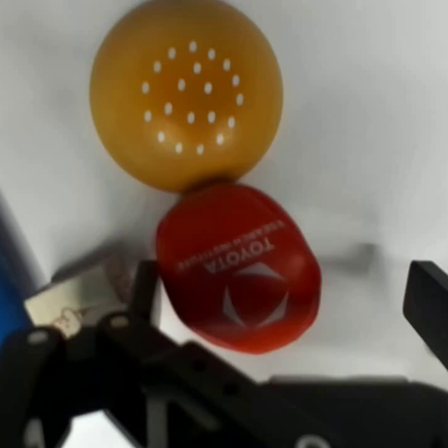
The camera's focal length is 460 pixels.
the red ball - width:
4.8 centimeters
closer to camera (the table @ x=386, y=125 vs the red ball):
the red ball
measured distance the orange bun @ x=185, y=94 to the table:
8.5 centimeters
